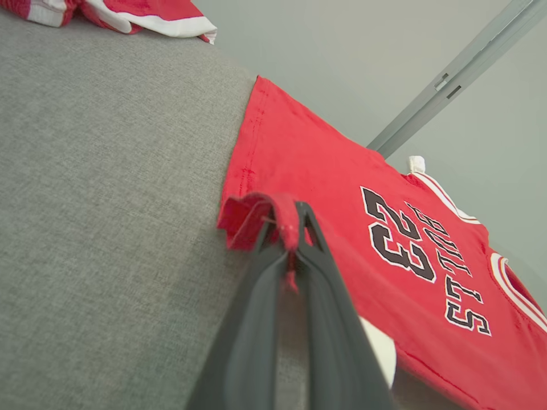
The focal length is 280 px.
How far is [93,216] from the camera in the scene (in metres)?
0.140

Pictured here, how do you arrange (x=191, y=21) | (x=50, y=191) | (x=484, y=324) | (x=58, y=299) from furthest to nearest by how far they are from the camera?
(x=191, y=21) → (x=484, y=324) → (x=50, y=191) → (x=58, y=299)

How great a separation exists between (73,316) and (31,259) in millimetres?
31

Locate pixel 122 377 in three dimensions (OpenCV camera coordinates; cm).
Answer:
(-6.1, 7.0, 11.3)

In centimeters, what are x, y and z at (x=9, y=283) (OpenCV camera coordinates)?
(-10.5, 3.1, 11.0)

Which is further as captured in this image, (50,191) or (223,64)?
(223,64)

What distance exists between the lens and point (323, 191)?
25.4cm

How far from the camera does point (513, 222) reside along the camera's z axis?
83.2 centimetres

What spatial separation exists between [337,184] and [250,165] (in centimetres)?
10.1

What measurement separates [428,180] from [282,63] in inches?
16.34

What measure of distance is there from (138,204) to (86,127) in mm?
61

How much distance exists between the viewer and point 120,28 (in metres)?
0.242

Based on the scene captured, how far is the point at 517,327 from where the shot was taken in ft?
0.982

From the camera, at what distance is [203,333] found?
0.448 ft

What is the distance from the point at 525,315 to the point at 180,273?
400mm

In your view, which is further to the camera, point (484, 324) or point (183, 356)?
point (484, 324)

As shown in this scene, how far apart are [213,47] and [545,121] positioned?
775mm

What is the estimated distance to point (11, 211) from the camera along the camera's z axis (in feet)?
0.403

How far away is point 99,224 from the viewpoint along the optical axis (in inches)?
5.49

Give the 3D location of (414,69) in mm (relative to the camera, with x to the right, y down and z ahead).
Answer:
(313, -301, 597)

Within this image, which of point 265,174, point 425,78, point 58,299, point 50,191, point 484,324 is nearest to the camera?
point 58,299

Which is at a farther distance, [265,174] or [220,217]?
[265,174]

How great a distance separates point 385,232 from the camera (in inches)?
10.60
